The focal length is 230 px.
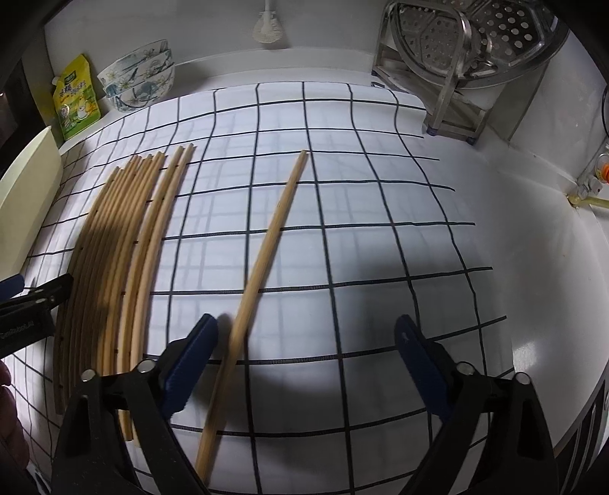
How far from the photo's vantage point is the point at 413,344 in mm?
87

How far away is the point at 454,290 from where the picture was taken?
5.05 inches

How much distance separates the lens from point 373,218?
0.151 meters

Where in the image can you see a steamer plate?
(468, 57)

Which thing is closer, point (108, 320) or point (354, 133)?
point (108, 320)

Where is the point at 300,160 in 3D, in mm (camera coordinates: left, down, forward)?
(5, -79, 175)

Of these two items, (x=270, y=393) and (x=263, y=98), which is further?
(x=263, y=98)

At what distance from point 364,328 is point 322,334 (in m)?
0.023

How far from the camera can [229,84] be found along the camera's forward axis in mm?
271

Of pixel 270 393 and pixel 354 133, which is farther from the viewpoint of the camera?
pixel 354 133

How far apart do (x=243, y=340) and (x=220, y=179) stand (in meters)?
0.120

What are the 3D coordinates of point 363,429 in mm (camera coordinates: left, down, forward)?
(-29, 85, 93)

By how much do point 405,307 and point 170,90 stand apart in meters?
0.464

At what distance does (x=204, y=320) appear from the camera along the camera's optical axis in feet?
0.334

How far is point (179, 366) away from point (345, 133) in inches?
8.76

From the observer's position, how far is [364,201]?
0.518 feet

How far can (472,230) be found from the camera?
0.497 ft

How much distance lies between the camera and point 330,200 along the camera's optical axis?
157mm
